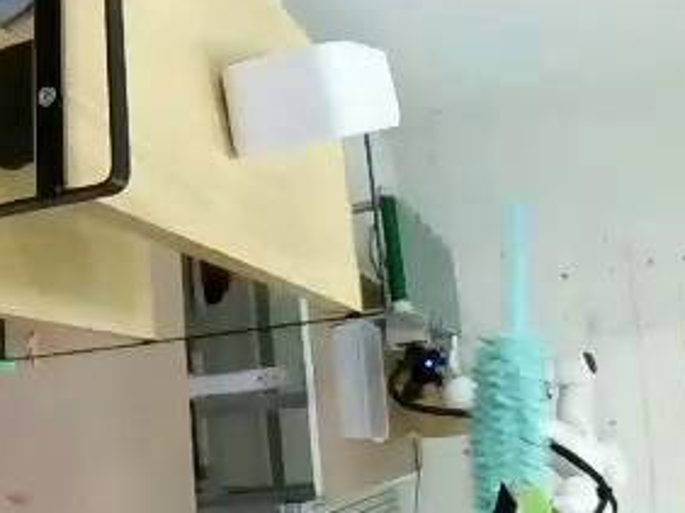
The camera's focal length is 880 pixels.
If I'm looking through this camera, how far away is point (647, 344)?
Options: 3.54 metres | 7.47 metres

3.54 metres

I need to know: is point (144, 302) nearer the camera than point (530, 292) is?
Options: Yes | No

Yes

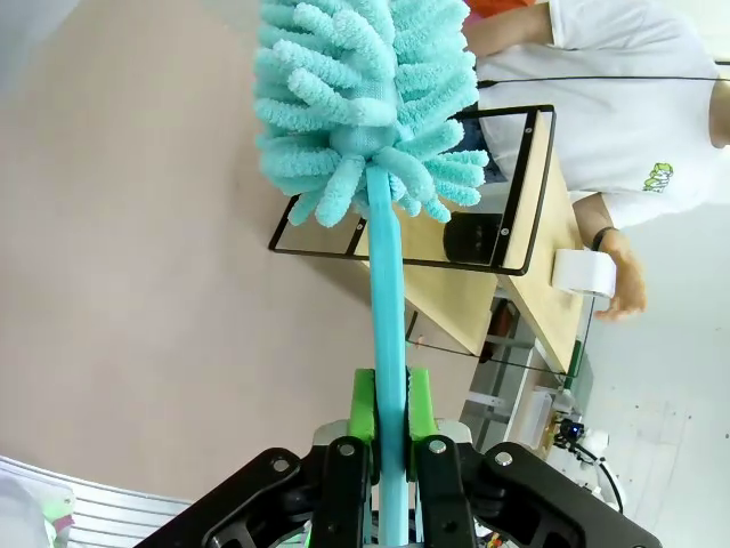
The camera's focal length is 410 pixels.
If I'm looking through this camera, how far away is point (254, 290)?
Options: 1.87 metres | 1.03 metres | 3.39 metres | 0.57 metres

0.57 metres

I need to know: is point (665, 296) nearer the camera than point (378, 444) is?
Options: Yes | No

No

